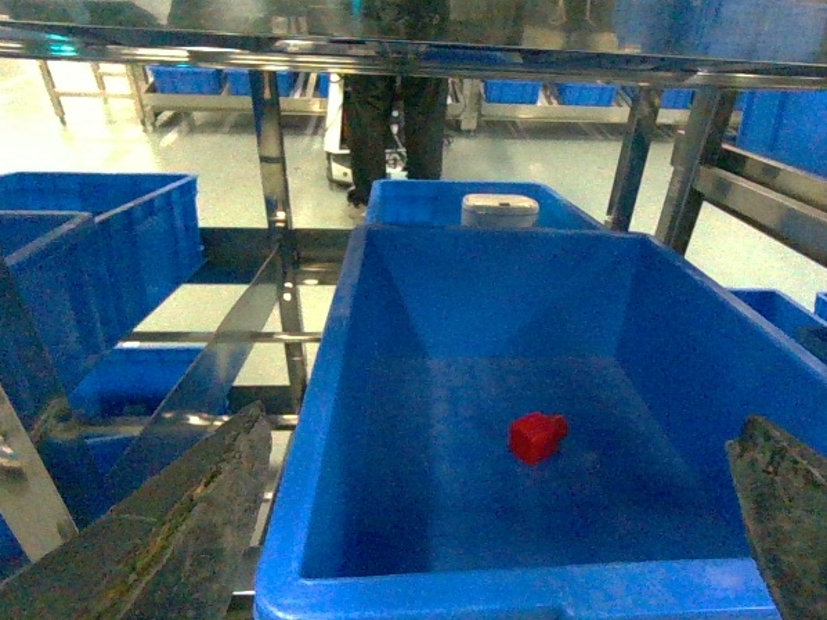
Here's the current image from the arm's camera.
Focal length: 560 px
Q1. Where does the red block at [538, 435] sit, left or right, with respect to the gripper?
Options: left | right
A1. right

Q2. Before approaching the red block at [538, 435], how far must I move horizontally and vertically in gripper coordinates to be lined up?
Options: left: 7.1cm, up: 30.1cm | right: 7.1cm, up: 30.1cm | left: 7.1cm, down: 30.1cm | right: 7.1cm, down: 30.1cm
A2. right: 7.1cm, down: 30.1cm

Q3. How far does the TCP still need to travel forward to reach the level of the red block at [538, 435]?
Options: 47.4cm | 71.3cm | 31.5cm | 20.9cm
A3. 31.5cm

